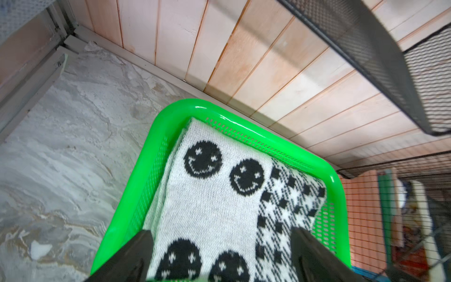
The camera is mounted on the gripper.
| the green basket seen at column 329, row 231 forward offset from the jaw tips along the approach axis | 0.129 meters |
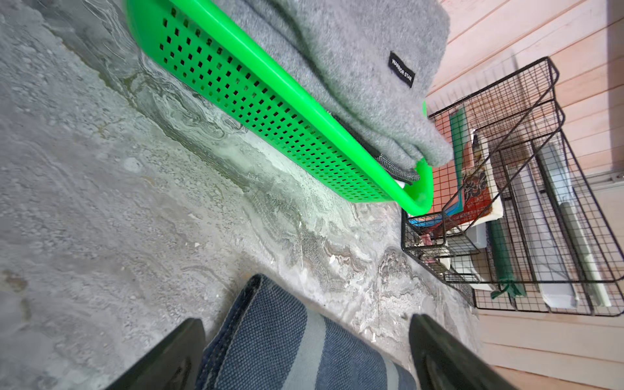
| the green basket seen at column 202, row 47 forward offset from the jaw tips along the approach axis | 0.110 meters |
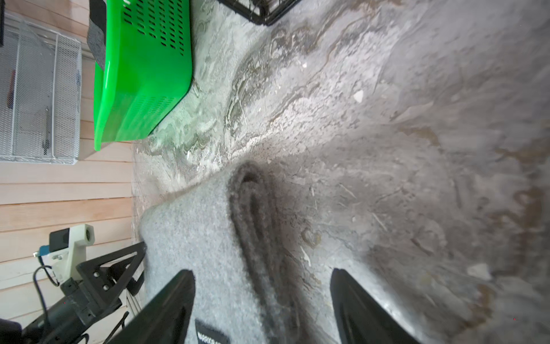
| the bright green basket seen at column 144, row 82 forward offset from the jaw tips along the approach axis | 0.191 meters |
